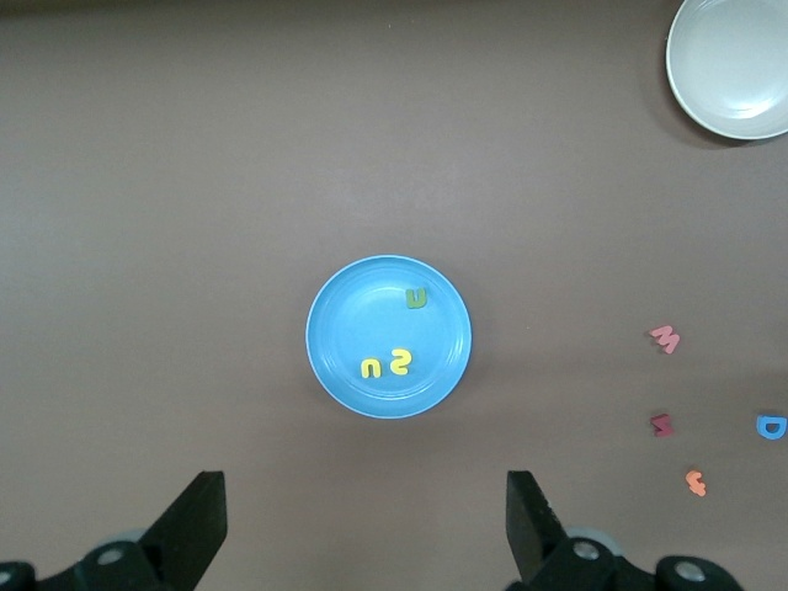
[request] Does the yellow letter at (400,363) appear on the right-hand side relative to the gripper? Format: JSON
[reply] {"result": true}
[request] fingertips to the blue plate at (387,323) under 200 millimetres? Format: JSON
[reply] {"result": false}
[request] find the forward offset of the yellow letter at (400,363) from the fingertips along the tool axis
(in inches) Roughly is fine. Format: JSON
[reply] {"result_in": 16}
